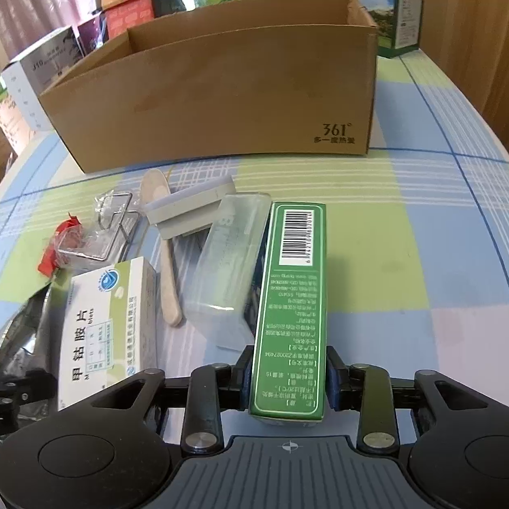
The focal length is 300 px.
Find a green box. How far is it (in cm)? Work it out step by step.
Position in the image: (289, 368)
Edges: (259, 309), (326, 312)
Apparent span = sqrt((326 - 259)**2 + (312 - 309)**2) = 67 px
Real span ~ 2.6 cm
Distance = focal length * real span / apparent span = 300 * 2.6 / 67 = 11.6 cm
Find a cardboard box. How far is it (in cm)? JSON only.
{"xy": [244, 75], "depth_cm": 19.8}
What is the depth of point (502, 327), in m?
0.175
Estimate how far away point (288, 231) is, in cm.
13.9
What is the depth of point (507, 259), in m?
0.202
